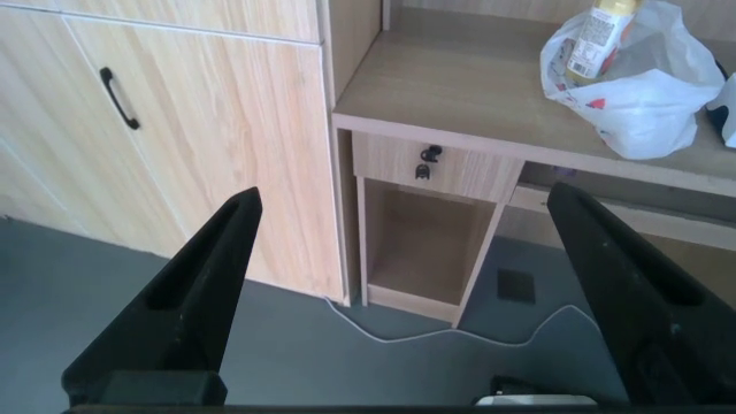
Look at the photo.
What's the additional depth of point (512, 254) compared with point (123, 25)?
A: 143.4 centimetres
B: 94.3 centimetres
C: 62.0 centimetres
C
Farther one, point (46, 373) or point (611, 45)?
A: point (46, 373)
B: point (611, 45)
A
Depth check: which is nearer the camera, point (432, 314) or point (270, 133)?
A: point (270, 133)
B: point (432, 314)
A
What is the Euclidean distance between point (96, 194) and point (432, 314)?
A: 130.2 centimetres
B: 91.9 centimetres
B
